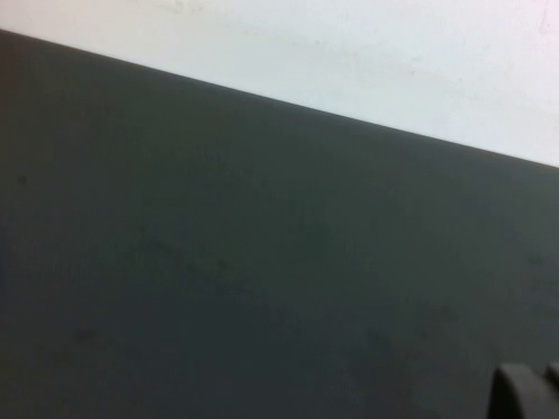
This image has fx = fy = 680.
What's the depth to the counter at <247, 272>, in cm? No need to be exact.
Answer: 43 centimetres
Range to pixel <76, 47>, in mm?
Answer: 613 millimetres
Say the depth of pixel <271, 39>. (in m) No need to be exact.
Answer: 0.62 metres
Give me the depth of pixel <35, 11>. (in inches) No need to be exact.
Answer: 24 inches
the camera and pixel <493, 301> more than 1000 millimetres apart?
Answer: No
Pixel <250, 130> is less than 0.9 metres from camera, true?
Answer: Yes
